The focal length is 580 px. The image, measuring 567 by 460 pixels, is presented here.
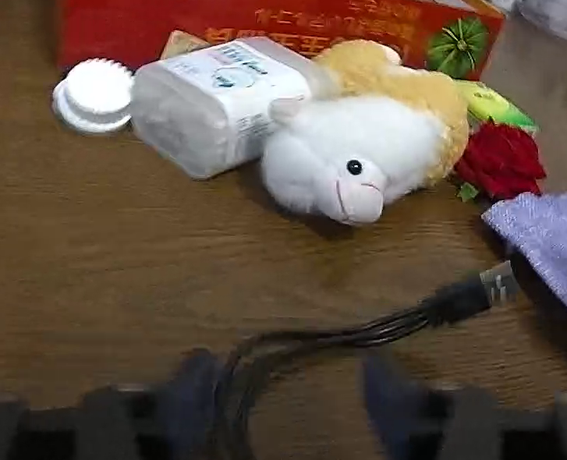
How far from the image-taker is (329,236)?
0.262 metres

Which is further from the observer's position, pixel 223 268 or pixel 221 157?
pixel 221 157

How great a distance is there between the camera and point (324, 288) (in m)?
0.234

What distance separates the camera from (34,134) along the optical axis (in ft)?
0.892

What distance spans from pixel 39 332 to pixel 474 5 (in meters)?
0.416

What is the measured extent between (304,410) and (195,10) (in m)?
0.242

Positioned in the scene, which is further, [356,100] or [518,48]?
[518,48]

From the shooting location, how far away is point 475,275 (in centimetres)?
24.1

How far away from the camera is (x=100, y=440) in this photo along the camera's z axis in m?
0.082

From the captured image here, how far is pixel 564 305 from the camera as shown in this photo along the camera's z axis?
0.261 metres

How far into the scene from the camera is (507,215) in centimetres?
28.5

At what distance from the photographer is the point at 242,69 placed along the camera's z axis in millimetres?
274

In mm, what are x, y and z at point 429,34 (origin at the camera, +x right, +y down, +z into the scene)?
(103, -137, 386)

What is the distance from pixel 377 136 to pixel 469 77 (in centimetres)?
21.1

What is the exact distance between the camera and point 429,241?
0.903 ft

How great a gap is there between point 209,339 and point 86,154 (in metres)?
0.122

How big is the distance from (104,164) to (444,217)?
172 mm

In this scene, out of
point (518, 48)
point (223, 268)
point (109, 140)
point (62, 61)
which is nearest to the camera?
point (223, 268)

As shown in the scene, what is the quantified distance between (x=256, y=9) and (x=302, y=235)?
15.9cm

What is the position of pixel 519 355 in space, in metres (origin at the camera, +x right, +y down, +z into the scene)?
(0.099, 0.053, 0.228)

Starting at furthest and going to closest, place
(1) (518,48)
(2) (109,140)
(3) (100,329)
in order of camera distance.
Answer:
(1) (518,48) > (2) (109,140) > (3) (100,329)

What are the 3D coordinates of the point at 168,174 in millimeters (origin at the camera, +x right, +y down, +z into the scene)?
(-54, -26, 271)

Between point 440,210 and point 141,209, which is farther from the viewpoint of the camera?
point 440,210
